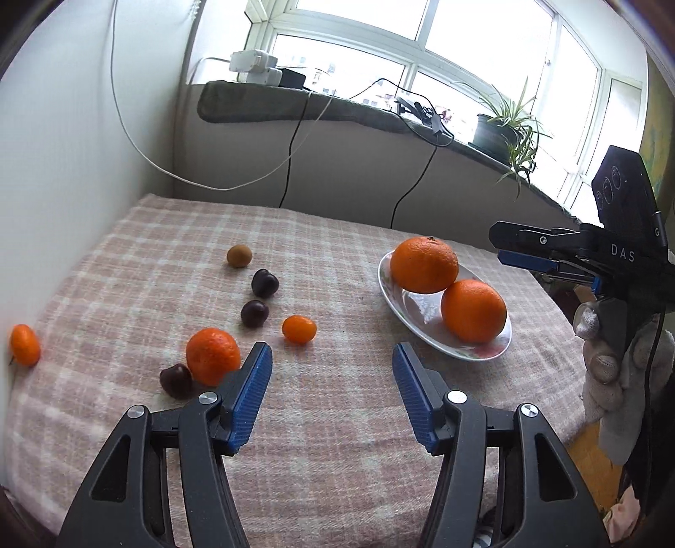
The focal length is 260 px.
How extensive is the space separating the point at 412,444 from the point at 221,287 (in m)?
0.222

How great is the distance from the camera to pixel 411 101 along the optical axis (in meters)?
0.645

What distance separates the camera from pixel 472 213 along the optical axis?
57.6 centimetres

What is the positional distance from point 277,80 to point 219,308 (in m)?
0.435

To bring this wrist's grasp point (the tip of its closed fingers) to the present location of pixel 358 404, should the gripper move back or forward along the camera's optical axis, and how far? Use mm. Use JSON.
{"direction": "forward", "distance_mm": 49}

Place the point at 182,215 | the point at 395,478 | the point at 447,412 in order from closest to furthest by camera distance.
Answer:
the point at 447,412 → the point at 395,478 → the point at 182,215

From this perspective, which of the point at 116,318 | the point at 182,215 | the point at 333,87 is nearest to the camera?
the point at 116,318

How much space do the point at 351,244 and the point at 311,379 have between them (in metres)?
0.220

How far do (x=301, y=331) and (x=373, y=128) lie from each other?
1.382 ft

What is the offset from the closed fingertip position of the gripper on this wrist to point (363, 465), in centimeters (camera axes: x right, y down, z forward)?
(2.1, 9.0, 1.1)

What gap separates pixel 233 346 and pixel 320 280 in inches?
5.65

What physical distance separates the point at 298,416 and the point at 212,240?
0.228 meters

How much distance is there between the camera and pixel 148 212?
302mm

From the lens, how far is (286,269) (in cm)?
28.6

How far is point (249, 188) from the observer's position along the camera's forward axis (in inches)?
18.71

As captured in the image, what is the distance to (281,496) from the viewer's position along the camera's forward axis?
0.114 m

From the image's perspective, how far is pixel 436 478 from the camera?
138 mm

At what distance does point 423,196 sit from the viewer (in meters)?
0.531

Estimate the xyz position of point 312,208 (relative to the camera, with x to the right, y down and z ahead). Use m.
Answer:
(-0.040, -0.148, 0.517)

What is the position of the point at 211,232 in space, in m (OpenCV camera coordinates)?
(-0.154, -0.061, 0.304)

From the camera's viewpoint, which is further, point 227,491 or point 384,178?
point 384,178

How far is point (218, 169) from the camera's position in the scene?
1.478ft

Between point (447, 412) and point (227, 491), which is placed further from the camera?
point (447, 412)

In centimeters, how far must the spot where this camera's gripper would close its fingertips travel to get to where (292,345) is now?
8.6

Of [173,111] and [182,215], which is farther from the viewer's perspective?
[173,111]

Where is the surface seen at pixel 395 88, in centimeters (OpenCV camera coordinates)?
(31.0, -94.4, 99.2)

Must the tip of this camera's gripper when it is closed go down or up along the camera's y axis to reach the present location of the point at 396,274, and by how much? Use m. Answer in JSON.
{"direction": "up", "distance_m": 0.041}
